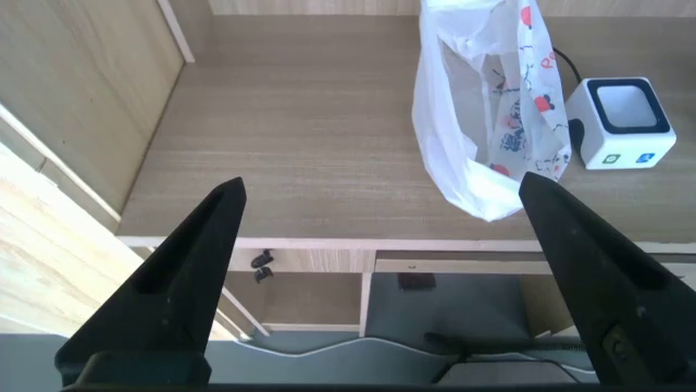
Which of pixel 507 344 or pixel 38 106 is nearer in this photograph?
pixel 38 106

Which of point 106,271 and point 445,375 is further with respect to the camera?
point 445,375

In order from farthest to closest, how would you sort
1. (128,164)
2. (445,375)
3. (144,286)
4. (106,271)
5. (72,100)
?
(445,375) > (106,271) > (128,164) > (72,100) > (144,286)

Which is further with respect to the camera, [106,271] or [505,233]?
[106,271]

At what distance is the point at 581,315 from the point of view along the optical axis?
0.09 meters

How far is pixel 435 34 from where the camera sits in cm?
45.2

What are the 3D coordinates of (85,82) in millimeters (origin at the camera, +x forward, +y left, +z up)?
(381, 283, 133)

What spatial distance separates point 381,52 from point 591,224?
0.58m

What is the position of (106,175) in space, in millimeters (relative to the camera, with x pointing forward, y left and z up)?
(417, 284, 34)

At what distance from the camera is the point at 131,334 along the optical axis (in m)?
0.07

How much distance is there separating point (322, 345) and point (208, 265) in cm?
100.3

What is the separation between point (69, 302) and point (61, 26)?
0.56 meters

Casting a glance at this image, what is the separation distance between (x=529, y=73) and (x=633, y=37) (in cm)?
34.1

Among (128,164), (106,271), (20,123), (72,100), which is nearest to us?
(20,123)

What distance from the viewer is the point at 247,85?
56.2 cm

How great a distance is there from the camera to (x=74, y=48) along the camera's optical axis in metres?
0.37

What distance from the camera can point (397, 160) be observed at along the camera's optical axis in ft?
1.59

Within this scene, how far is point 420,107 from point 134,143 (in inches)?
14.77

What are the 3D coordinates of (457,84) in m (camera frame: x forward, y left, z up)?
(0.557, -0.172, 0.189)

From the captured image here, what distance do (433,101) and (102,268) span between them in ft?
1.75

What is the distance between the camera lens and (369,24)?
25.66 inches

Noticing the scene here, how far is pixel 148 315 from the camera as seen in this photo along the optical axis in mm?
73

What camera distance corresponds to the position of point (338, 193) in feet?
1.49
